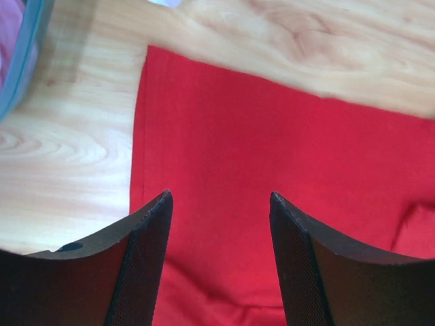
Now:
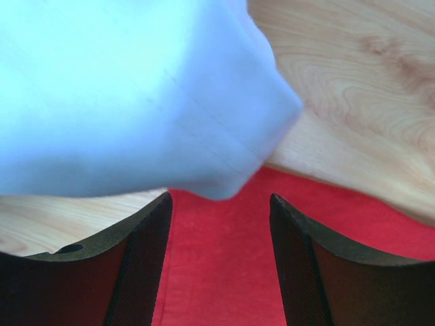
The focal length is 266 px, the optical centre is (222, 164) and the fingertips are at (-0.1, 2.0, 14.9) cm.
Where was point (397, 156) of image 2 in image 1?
[263, 50]
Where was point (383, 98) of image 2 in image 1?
[246, 19]
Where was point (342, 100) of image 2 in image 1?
[226, 21]
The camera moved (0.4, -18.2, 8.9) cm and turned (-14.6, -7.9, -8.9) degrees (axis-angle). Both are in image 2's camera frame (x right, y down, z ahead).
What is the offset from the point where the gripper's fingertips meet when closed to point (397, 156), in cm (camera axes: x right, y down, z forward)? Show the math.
Same point in image 1: (263, 50)
Lens distortion: small
Without the rotation = (263, 50) rotated by (14.6, 7.9, 8.9) degrees = (339, -36)
Shift in y = -36 - 156 = -192 px
Pixels from centre = -36 - 164 = -200 px
Depth = (focal length · move down - pixels from centre · move ahead) / shift = (266 · (-18.2) - (-200) · 8.9) / (-192) = (-4841.2 - (-1780)) / (-192) = -3061.2 / (-192) = 15.9 cm
Right of the camera ≈ 10.7 cm
Down from the camera ≈ -0.5 cm
From the fingertips = (right, down, depth) - fingertips = (10.7, -0.5, 15.9) - (-0.1, 2.0, 14.9) = (10.8, -2.5, 1.0) cm
Between the fingers? no
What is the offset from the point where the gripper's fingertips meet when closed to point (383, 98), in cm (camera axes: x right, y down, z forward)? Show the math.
Same point in image 1: (246, 19)
Lens distortion: small
Without the rotation = (246, 19) rotated by (14.6, 7.9, 8.9) degrees = (327, -82)
Shift in y = -82 - 98 = -180 px
Pixels from centre = -82 - 164 = -246 px
Depth = (focal length · move down - pixels from centre · move ahead) / shift = (266 · (-18.2) - (-246) · 8.9) / (-180) = (-4841.2 - (-2189.4)) / (-180) = -2651.8 / (-180) = 14.7 cm
Right of the camera = (x - centre x) · depth / focal length = (383 - 222) · 14.7 / 266 = 8.9 cm
Down from the camera = (y - centre y) · depth / focal length = (98 - 164) · 14.7 / 266 = -3.6 cm
From the fingertips = (right, down, depth) - fingertips = (8.9, -3.6, 14.7) - (-0.1, 2.0, 14.9) = (9.0, -5.6, -0.2) cm
Between the fingers? no
